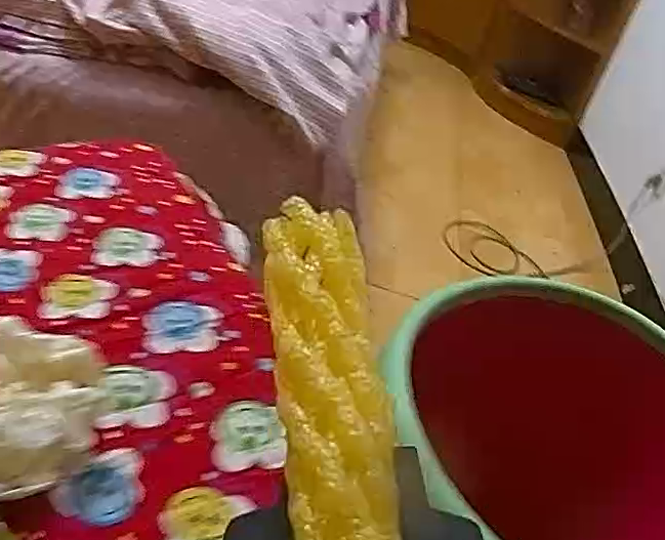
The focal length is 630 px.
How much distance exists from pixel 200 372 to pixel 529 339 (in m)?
0.231

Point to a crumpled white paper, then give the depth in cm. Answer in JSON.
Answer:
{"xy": [31, 401], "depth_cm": 21.5}

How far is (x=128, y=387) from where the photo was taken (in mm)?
274

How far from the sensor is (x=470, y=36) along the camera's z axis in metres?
2.797

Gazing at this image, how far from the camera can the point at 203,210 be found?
0.406m

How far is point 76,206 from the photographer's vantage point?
14.53 inches

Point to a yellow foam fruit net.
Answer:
(331, 431)

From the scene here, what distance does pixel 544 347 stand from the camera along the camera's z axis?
0.416 m

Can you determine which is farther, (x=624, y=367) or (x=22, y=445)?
(x=624, y=367)

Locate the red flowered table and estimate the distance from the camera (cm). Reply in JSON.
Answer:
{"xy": [125, 259], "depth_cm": 34.2}

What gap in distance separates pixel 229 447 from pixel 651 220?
1654 mm

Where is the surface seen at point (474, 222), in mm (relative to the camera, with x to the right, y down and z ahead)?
(392, -132, 1711)

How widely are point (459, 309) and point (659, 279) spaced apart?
4.402 ft

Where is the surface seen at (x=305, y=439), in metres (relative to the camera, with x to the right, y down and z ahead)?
(-0.004, 0.024, 0.088)

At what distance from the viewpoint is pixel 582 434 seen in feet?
1.435

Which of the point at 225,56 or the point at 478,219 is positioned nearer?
the point at 225,56

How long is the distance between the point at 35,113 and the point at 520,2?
2231 millimetres

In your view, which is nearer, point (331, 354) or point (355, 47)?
point (331, 354)

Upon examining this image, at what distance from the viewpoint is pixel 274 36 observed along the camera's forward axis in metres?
0.784

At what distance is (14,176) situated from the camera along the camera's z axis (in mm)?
378

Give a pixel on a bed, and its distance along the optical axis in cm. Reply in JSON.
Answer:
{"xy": [11, 12], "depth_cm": 79.6}
